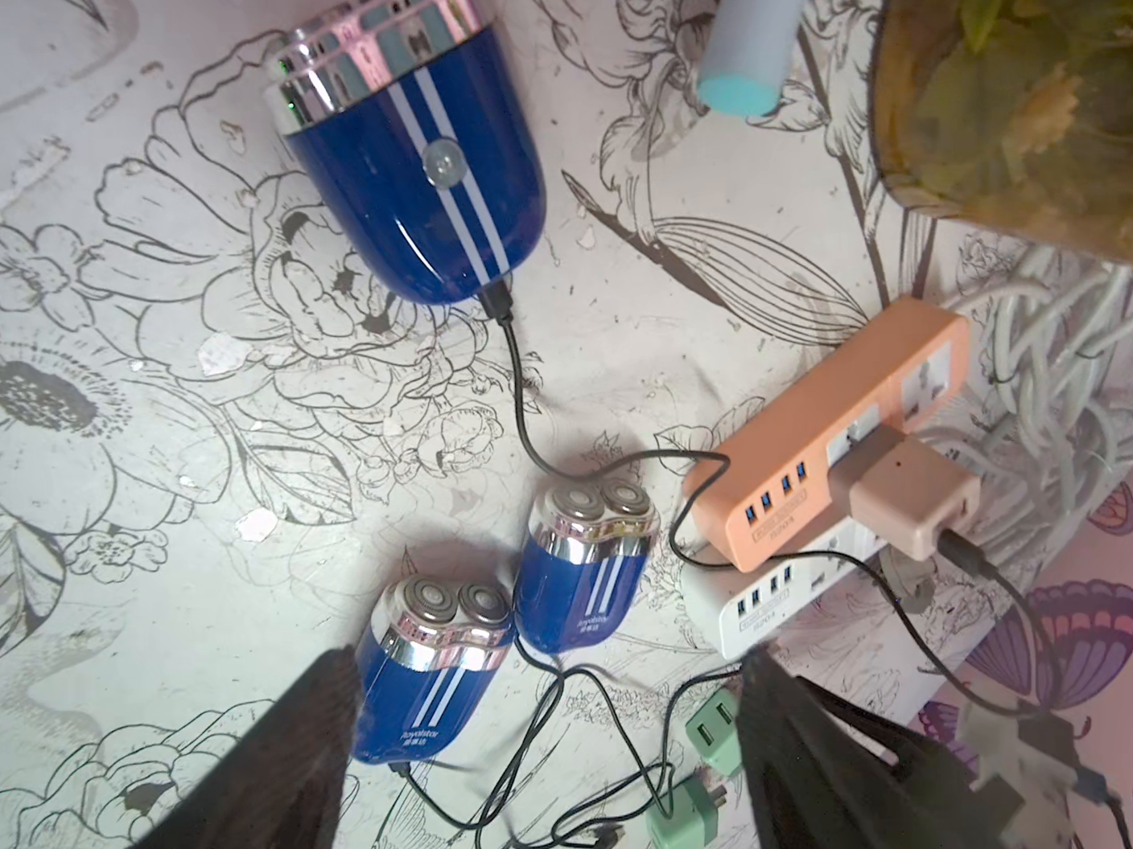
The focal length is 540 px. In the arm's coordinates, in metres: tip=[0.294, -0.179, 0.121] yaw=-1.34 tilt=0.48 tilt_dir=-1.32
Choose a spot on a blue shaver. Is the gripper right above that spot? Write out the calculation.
Blue shaver: at (392, 97)
Spot straight below the gripper: (399, 398)
Gap right in the image ≈ 0.002 m
Gap up in the image ≈ 0.087 m
Image right, in the arm's axes = (cos(yaw), sin(yaw)) = (cos(-1.34), sin(-1.34)) = (0.229, -0.973)
Image up, in the arm's axes = (-sin(yaw), cos(yaw)) = (0.973, 0.229)
Move = gap right · image right + gap up · image up = 0.002 · (0.229, -0.973) + 0.087 · (0.973, 0.229) = (0.085, 0.018) m
Goal = tip + move = (0.294, -0.179) + (0.085, 0.018) = (0.379, -0.161) m
Length of the move = √(0.085² + 0.018²) = 0.087 m
Lined up (within 0.02 m)? 0.087 ≥ 0.02, so no
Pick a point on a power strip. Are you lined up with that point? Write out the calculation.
Power strip: at (896, 372)
Spot straight below the gripper: (399, 398)
Gap right in the image ≈ 0.223 m
Gap up in the image ≈ -0.026 m, ignoring height (the point only appears above the landing spot because of the viewpoint)
Image right, in the arm's axes = (cos(yaw), sin(yaw)) = (cos(-1.34), sin(-1.34)) = (0.229, -0.973)
Image up, in the arm's axes = (-sin(yaw), cos(yaw)) = (0.973, 0.229)
Move = gap right · image right + gap up · image up = 0.223 · (0.229, -0.973) + (-0.026) · (0.973, 0.229) = (0.026, -0.223) m
Goal = tip + move = (0.294, -0.179) + (0.026, -0.223) = (0.320, -0.402) m
Length of the move = √(0.026² + (-0.223)²) = 0.225 m
Lined up (within 0.02 m)? 0.225 ≥ 0.02, so no
